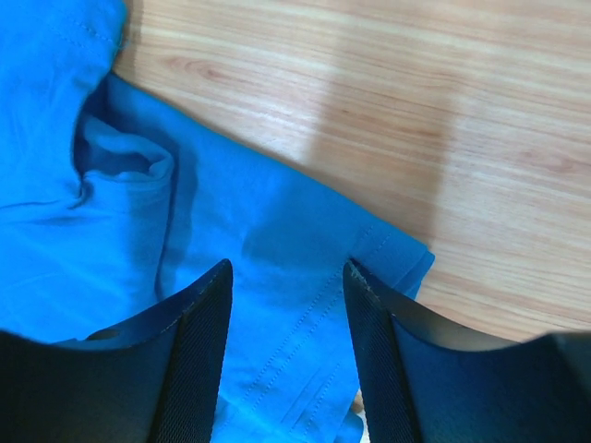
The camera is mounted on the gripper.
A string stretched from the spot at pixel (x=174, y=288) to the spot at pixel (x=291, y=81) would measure 4.2 in.
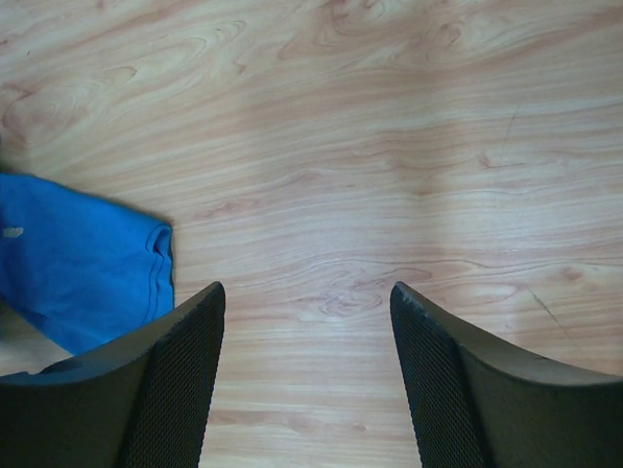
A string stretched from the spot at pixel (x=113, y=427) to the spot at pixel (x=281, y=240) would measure 8.9 in.
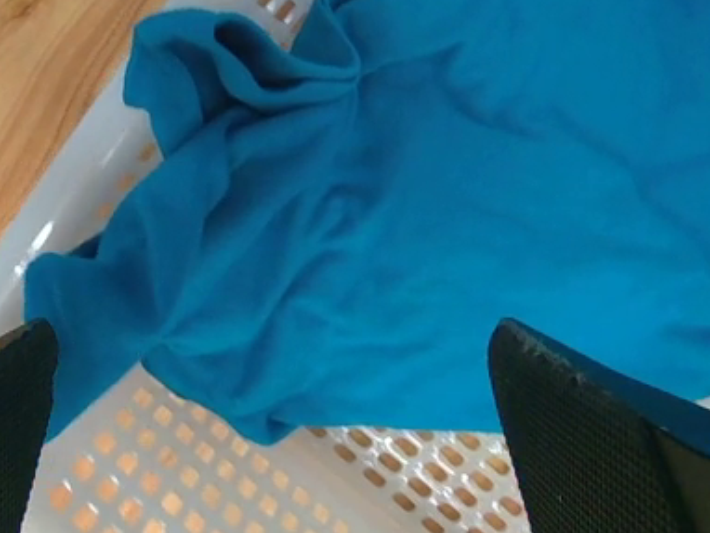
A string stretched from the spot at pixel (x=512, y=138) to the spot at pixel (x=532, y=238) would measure 1.2 in.
